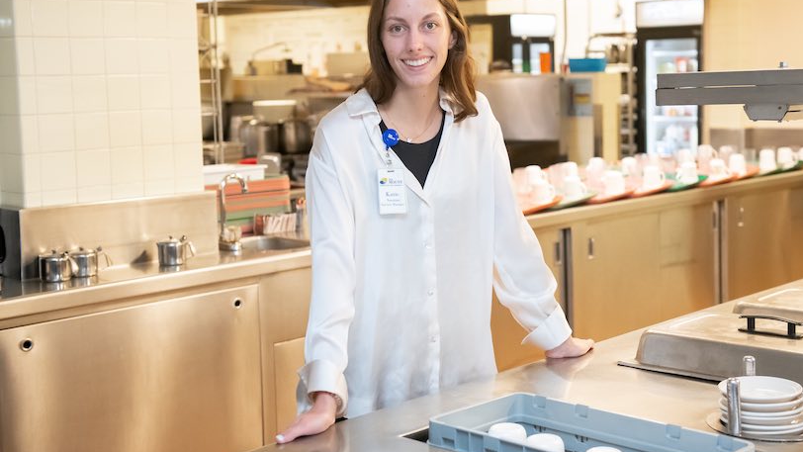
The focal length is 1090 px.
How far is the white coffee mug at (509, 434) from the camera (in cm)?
197.4
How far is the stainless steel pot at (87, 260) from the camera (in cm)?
353.7
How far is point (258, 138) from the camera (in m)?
6.051
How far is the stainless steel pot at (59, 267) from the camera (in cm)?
346.7
